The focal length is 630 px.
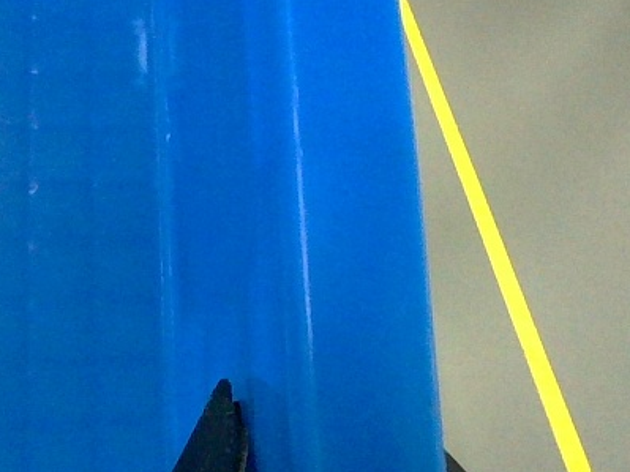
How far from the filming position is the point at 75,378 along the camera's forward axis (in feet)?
0.663

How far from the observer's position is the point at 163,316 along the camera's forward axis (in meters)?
0.215

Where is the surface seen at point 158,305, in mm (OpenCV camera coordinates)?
(-54, 24, 215)

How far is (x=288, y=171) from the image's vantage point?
0.070 metres

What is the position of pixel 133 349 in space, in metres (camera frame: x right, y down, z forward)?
(-0.062, 0.039, 0.210)

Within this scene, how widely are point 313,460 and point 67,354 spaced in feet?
0.529

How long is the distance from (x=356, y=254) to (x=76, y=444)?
0.166 meters

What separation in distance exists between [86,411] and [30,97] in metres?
0.113

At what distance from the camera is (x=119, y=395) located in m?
0.205

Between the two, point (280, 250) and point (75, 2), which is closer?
point (280, 250)

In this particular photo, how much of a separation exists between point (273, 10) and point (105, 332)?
6.25 inches

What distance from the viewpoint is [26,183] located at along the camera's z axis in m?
0.213

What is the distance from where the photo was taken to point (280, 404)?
0.233 ft

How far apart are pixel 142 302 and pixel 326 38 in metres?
0.160

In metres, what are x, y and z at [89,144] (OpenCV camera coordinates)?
(-0.081, -0.033, 0.221)

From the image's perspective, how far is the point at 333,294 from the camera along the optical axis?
6.8 cm

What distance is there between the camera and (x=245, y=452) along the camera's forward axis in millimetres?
75

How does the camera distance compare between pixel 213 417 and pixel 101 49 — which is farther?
pixel 101 49

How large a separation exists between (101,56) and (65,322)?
99 mm

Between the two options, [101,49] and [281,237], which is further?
[101,49]

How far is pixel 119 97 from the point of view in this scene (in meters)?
0.227
